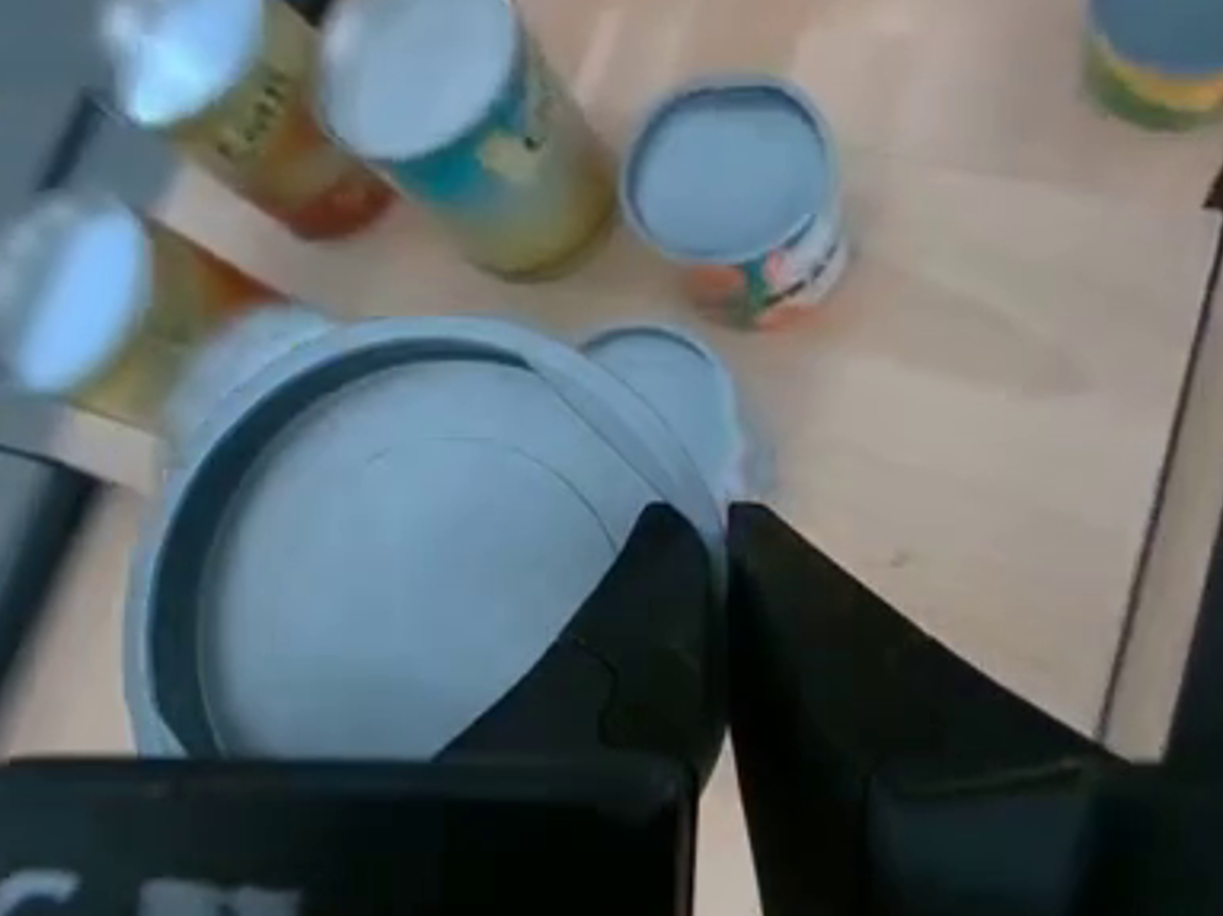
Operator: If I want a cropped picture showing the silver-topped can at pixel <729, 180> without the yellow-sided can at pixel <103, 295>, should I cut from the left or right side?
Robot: left
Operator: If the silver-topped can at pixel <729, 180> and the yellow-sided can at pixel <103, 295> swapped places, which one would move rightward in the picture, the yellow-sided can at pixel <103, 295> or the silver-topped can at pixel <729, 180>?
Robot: the yellow-sided can
